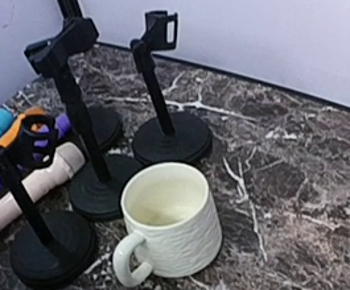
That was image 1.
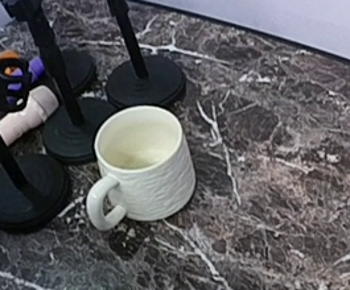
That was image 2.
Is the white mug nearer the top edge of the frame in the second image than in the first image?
yes

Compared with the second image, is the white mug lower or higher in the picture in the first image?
lower

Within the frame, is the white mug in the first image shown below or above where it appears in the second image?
below

